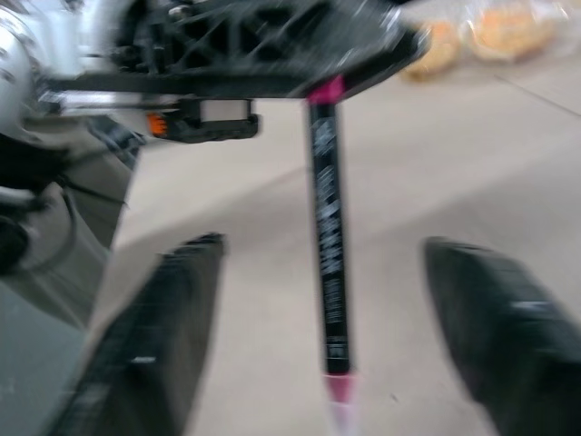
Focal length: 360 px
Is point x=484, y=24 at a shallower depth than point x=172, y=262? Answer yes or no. no
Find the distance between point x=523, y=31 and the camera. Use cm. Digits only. 29.1
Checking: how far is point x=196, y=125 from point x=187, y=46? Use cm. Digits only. 4.1
